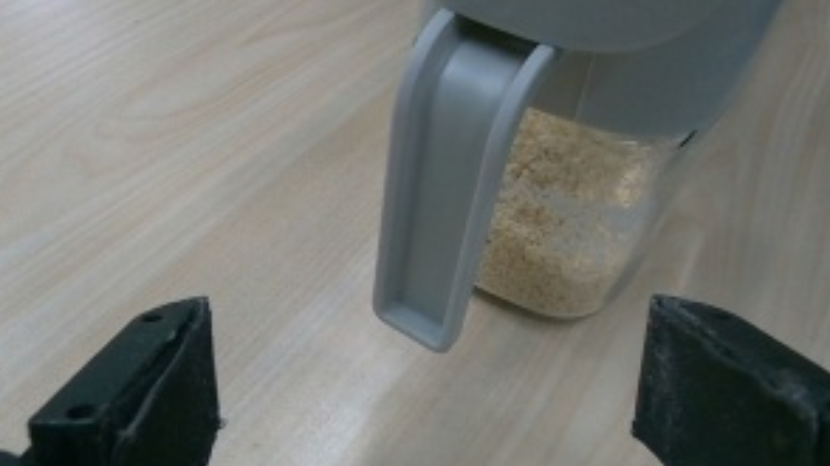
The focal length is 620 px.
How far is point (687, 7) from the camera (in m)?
0.086
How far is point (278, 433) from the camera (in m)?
0.156
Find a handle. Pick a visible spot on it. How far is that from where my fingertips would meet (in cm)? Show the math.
Where the fingertips would meet: pixel (433, 329), depth ≈ 11.4 cm
Handle: pixel (478, 69), depth ≈ 10.6 cm
Ahead = object depth - fingertip depth = 10.6 - 11.4 = -0.8 cm
Right of the fingertips ≈ 0.7 cm
Down from the fingertips ≈ -4.6 cm
Distance = sqrt(ahead^2 + right^2 + down^2) = sqrt((-0.8)^2 + 0.7^2 + (-4.6)^2) = 4.7 cm
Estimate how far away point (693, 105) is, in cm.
12.2
